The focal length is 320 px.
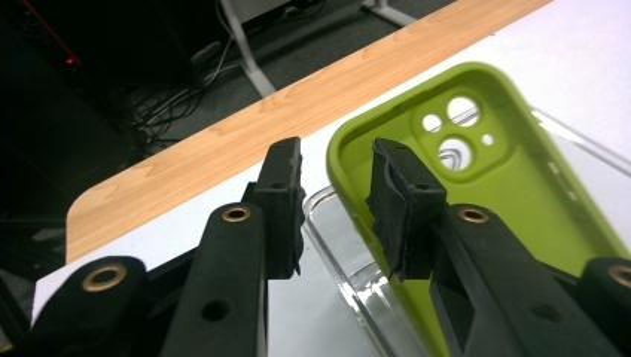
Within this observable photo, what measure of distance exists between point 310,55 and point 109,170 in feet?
3.235

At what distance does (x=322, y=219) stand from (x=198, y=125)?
1.366 meters

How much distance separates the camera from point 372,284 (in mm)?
164

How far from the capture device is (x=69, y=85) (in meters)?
1.000

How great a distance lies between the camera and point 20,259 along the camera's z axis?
955mm

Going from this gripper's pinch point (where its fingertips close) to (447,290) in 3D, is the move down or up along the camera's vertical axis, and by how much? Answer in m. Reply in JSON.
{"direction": "down", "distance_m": 0.025}

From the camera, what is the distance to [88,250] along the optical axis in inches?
9.65

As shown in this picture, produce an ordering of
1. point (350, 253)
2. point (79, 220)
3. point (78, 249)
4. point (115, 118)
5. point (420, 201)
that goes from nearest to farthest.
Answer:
1. point (420, 201)
2. point (350, 253)
3. point (78, 249)
4. point (79, 220)
5. point (115, 118)

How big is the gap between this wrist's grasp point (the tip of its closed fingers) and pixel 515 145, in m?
0.068

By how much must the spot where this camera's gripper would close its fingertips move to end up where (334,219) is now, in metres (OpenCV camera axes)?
(0.001, 0.023, 0.084)

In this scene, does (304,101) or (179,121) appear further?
(179,121)

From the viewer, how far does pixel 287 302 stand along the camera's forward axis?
0.557 ft

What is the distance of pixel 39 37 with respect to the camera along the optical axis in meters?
1.229

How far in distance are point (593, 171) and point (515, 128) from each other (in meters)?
0.104

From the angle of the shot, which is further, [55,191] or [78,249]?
[55,191]

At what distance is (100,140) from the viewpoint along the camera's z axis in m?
1.105

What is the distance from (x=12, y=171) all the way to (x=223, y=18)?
0.933 m

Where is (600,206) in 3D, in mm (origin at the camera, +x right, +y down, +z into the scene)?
(150, 14, 169)

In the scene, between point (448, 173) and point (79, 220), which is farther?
point (79, 220)

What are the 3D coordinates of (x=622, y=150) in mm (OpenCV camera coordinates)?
(178, -16, 186)

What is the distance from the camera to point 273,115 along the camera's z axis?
307mm

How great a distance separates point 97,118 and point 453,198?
4.132ft

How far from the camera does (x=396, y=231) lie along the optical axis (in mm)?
86

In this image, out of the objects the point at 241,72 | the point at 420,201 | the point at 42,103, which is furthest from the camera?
the point at 241,72

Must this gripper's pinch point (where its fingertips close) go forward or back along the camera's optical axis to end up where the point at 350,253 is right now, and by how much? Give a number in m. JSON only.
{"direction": "forward", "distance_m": 0.066}

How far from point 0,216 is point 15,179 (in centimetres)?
11.7

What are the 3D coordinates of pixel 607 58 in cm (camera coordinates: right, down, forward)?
(21.5, -8.8, 23.6)
